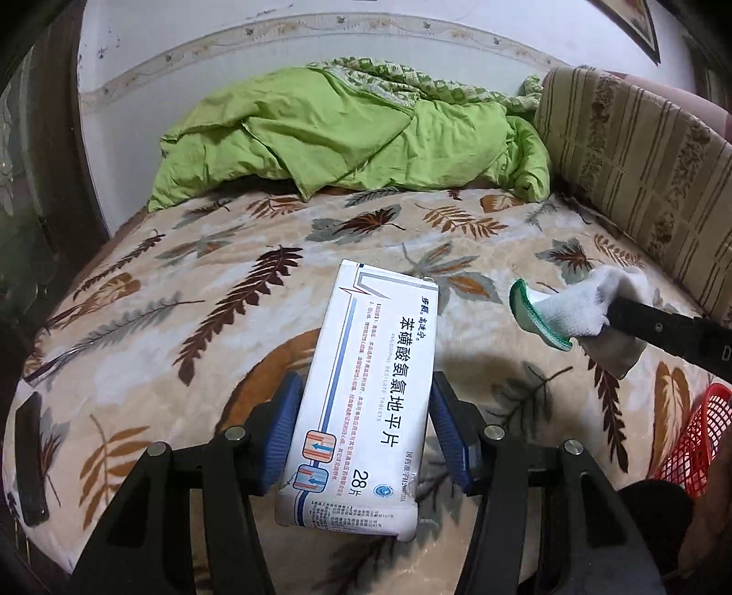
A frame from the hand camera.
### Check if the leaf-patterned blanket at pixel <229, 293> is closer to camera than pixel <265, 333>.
No.

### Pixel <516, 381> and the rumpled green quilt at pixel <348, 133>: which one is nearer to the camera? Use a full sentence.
Of pixel <516, 381> and the rumpled green quilt at pixel <348, 133>, the lower depth value goes to pixel <516, 381>.

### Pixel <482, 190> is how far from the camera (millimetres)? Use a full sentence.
From the lens, pixel <482, 190> is about 632 millimetres away.

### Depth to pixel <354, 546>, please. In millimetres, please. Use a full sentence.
Measured from the camera, pixel <354, 546> is 113 millimetres away.

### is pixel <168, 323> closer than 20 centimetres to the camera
No.

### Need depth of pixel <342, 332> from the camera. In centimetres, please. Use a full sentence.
Looking through the camera, pixel <342, 332> is about 11.8 centimetres away.

